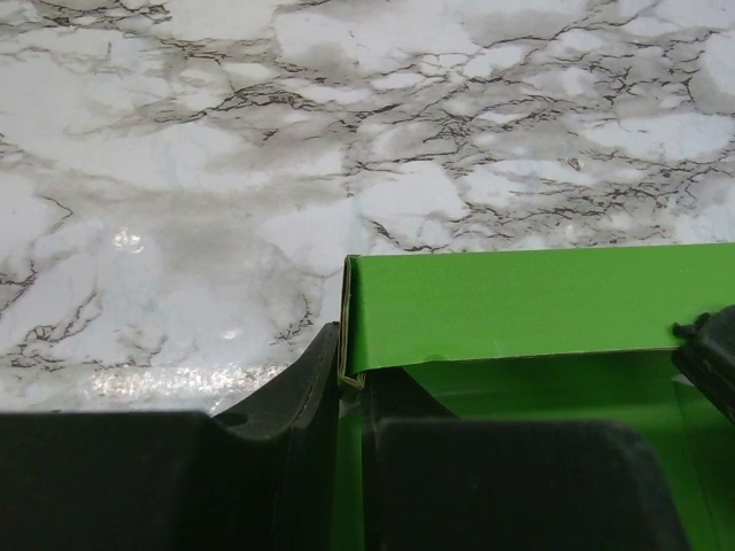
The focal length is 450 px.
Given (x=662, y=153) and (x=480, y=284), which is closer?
(x=480, y=284)

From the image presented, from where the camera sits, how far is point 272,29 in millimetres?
208

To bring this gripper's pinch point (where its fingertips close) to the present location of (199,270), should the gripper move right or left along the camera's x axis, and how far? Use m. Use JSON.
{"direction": "left", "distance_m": 0.058}

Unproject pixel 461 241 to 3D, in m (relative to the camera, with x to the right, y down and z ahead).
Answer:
(0.036, -0.016, 0.180)

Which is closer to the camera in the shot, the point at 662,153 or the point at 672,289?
the point at 672,289

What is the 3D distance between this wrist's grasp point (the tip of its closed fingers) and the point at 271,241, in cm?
5.3

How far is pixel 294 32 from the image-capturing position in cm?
20.8

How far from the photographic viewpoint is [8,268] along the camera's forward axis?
0.17 m

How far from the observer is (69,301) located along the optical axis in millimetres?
162

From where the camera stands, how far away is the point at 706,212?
19.2 centimetres

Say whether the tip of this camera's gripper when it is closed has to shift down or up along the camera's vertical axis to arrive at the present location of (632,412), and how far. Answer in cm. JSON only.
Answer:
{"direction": "down", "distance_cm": 2.8}

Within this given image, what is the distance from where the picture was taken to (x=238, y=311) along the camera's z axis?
16.5 centimetres

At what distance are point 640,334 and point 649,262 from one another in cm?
1.7

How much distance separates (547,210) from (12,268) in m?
0.21

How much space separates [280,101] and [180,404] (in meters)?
0.13

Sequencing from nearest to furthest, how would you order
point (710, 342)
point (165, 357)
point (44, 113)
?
point (710, 342) < point (165, 357) < point (44, 113)

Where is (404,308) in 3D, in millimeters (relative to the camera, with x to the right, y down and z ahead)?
(7, 5, 86)

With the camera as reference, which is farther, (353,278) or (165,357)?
(165,357)

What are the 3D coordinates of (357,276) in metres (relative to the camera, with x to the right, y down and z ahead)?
(-0.003, -0.001, 0.090)

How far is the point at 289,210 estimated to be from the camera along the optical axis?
179 mm

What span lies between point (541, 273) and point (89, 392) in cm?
15.1

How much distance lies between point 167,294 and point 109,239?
3.3 centimetres

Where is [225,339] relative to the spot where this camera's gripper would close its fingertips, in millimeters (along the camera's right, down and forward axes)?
(-46, 2, 13)

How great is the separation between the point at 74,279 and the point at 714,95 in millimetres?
292

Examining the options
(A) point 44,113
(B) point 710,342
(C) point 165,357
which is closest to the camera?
(B) point 710,342

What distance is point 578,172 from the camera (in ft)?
0.64

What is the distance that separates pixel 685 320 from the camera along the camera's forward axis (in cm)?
8.8
